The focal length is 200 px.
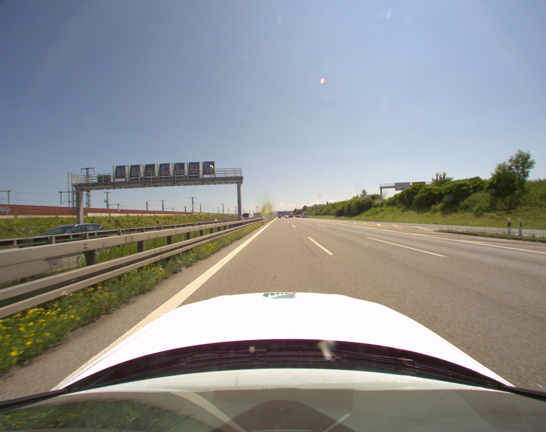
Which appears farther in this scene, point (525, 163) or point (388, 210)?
point (388, 210)

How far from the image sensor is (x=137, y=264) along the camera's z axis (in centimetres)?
431

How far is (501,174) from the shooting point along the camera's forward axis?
86.4 feet

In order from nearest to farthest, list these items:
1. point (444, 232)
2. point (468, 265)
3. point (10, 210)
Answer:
point (468, 265) → point (444, 232) → point (10, 210)

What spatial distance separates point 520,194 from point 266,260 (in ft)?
109

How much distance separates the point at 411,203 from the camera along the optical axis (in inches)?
1716

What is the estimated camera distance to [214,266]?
6097 millimetres

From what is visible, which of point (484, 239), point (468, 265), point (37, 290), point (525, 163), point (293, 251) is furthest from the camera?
point (525, 163)

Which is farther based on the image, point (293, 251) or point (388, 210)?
point (388, 210)

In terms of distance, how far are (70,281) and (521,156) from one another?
39994 millimetres

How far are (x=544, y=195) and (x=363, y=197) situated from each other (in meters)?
39.2

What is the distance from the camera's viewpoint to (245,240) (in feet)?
39.9

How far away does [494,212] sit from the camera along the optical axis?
25016mm

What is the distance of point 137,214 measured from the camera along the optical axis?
5188cm

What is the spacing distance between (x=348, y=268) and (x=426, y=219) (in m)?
34.5

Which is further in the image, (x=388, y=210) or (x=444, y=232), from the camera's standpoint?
(x=388, y=210)

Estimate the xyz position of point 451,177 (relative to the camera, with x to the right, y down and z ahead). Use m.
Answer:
(32.71, -6.92, 38.17)

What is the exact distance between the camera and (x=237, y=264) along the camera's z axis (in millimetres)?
6391

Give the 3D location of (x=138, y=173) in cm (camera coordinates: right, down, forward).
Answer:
(-1753, -515, 2592)

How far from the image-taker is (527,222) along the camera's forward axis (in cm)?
2012

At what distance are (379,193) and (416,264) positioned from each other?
6081 cm

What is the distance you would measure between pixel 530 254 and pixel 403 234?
6.84 metres

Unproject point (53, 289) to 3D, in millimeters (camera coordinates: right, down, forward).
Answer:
(-3054, 1004, 2792)
